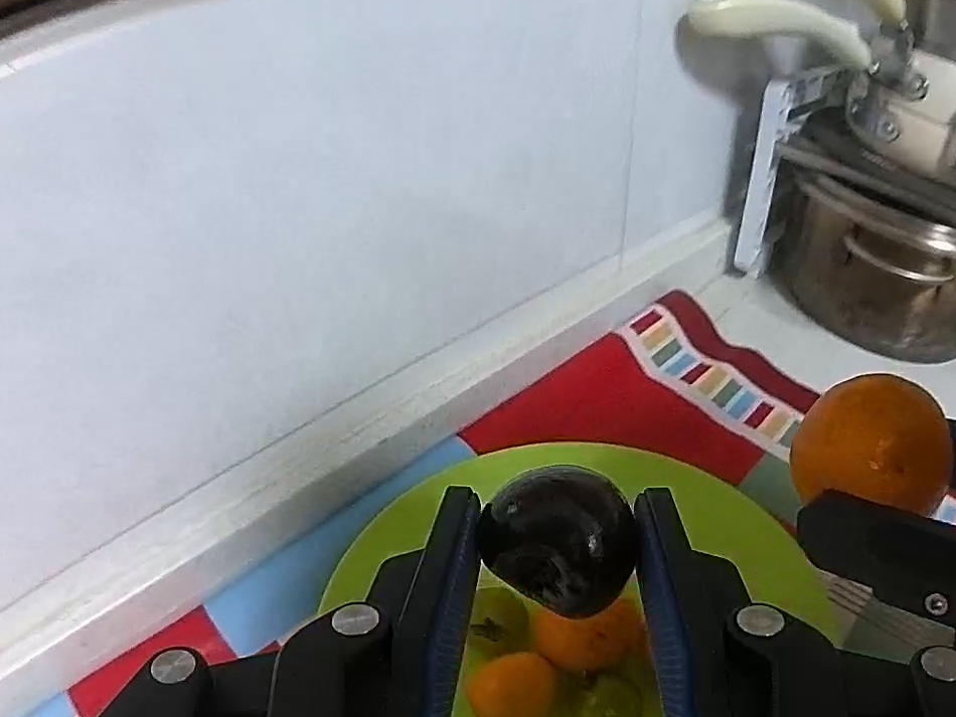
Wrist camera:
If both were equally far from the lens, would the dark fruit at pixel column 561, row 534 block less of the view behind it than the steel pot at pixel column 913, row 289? yes
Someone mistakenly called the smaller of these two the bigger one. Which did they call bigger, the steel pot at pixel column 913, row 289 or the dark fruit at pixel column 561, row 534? the dark fruit
